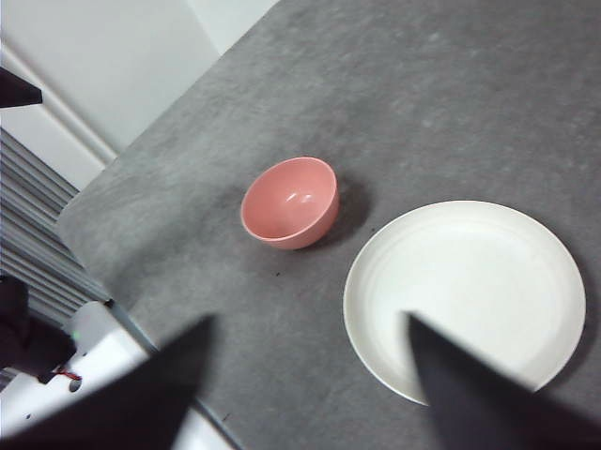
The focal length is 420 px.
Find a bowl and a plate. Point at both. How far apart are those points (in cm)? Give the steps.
Bowl: at (288, 201), depth ≈ 54.3 cm
Plate: at (465, 295), depth ≈ 39.7 cm
Offset across the image ≈ 19.7 cm
Depth offset = 54.3 - 39.7 = 14.6 cm
Distance = √(offset across the image² + depth offset²) = √(19.7² + 14.6²) = 24.5 cm
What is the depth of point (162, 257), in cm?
59.9
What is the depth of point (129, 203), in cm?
70.9
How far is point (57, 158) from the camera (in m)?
1.181
